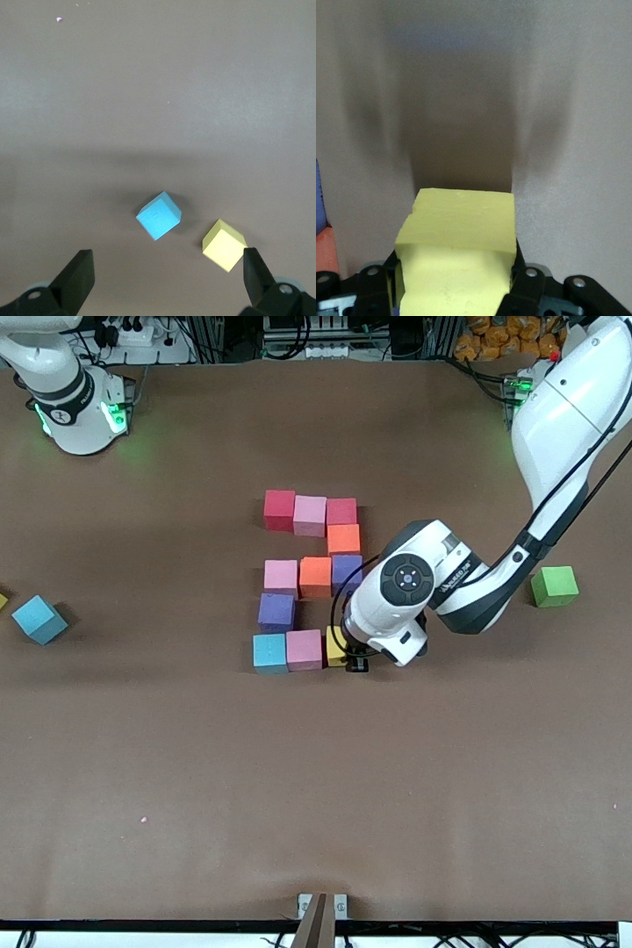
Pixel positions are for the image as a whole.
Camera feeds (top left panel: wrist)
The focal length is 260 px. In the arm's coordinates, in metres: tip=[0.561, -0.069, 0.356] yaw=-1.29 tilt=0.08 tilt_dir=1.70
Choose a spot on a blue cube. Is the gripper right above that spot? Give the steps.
Blue cube: at (158, 214)
Going straight down, the gripper lands at: (192, 169)
Gap right in the picture ~ -0.062 m
Gap up in the picture ~ -0.077 m
Picture right, in the arm's axes = (cos(yaw), sin(yaw)) = (cos(-1.29), sin(-1.29)) = (0.277, -0.961)
Picture up, in the arm's axes = (-sin(yaw), cos(yaw)) = (0.961, 0.277)
Move = gap right * picture right + gap up * picture up = -0.062 * (0.277, -0.961) + (-0.077) * (0.961, 0.277) = (-0.091, 0.038) m
Goal = tip + move = (0.561, -0.069) + (-0.091, 0.038) = (0.470, -0.031) m
Length of the move = sqrt((-0.091)**2 + 0.038**2) = 0.099 m
Lined up (within 0.02 m)? 0.099 >= 0.02, so no
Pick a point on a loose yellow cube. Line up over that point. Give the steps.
Loose yellow cube: at (223, 244)
Going straight down, the gripper lands at: (192, 169)
Gap right in the picture ~ 0.059 m
Gap up in the picture ~ -0.134 m
Picture right, in the arm's axes = (cos(yaw), sin(yaw)) = (cos(-1.29), sin(-1.29)) = (0.277, -0.961)
Picture up, in the arm's axes = (-sin(yaw), cos(yaw)) = (0.961, 0.277)
Move = gap right * picture right + gap up * picture up = 0.059 * (0.277, -0.961) + (-0.134) * (0.961, 0.277) = (-0.112, -0.094) m
Goal = tip + move = (0.561, -0.069) + (-0.112, -0.094) = (0.449, -0.163) m
Length of the move = sqrt((-0.112)**2 + (-0.094)**2) = 0.146 m
Already lined up (within 0.02 m)? 0.146 >= 0.02, so no
